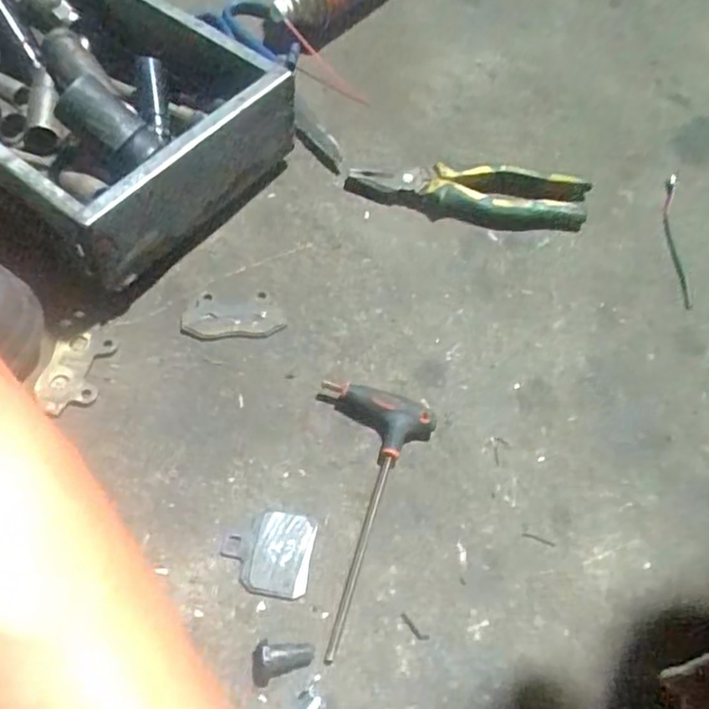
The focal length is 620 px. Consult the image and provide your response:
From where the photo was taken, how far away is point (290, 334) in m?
0.45

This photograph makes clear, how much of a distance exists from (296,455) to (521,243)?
0.815ft

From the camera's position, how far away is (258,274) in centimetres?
47.4

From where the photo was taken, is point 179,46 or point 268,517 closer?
point 268,517

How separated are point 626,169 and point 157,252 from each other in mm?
400

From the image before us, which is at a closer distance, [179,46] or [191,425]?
[191,425]

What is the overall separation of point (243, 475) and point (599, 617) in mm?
232

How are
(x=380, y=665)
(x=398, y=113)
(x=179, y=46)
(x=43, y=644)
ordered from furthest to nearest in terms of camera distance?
1. (x=398, y=113)
2. (x=179, y=46)
3. (x=380, y=665)
4. (x=43, y=644)

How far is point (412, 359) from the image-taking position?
44.9 centimetres

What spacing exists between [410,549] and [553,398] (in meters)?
0.15

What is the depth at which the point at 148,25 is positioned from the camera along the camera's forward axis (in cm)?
48.8

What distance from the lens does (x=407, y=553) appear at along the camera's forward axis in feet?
1.25

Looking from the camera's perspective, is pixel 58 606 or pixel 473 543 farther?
pixel 473 543

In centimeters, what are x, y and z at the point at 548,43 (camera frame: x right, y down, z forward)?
(18.7, -30.0, 60.1)

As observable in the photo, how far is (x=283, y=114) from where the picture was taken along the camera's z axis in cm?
47.4

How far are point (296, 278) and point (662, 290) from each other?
287mm

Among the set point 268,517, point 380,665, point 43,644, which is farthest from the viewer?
point 268,517

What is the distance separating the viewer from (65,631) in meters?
0.15

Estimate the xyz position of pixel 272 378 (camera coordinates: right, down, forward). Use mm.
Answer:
(-56, 16, 432)

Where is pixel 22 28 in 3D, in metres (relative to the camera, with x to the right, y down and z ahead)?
(-0.274, -0.269, 0.514)

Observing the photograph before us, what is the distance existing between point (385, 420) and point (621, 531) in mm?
168

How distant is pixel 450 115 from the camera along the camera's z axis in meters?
0.55

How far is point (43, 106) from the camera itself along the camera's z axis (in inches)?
18.96
